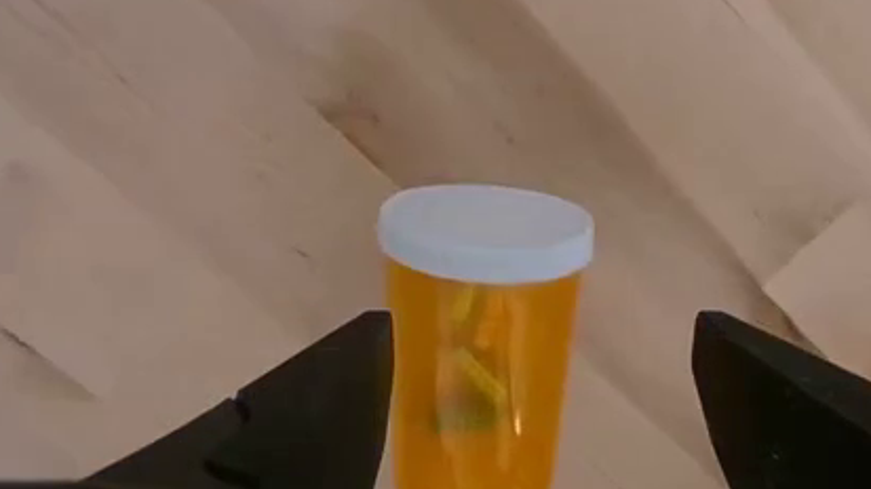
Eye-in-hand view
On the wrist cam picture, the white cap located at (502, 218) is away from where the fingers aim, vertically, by 0.5 cm up.
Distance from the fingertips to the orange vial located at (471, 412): 3.7 cm.
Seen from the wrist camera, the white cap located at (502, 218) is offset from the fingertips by 0.7 cm to the left.
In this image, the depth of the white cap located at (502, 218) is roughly 14.4 cm.
